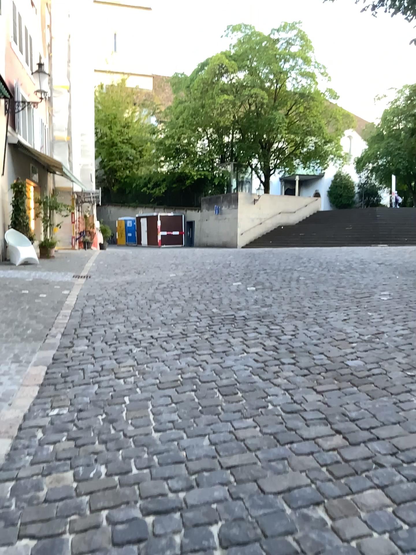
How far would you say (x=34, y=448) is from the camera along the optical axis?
8.55ft

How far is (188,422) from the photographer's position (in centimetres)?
291

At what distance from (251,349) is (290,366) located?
605 mm

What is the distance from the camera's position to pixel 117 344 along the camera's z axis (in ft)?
15.4

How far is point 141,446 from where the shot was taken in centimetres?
263

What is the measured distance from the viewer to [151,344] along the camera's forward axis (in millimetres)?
4672

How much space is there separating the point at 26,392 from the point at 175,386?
112 centimetres

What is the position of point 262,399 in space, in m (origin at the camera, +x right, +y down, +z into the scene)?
(0.38, 0.89, 3.24)

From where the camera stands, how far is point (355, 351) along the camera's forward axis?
13.9 ft

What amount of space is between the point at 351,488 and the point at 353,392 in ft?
3.85

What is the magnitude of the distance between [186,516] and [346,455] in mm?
960

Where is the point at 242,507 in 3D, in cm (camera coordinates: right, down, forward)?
(16, 105, 207)

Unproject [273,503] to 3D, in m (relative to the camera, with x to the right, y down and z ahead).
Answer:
(0.30, 1.05, 2.09)

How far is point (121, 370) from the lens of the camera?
3.91 meters

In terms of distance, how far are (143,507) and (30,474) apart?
66cm

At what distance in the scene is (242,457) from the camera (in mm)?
2475

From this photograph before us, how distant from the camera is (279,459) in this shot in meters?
2.44
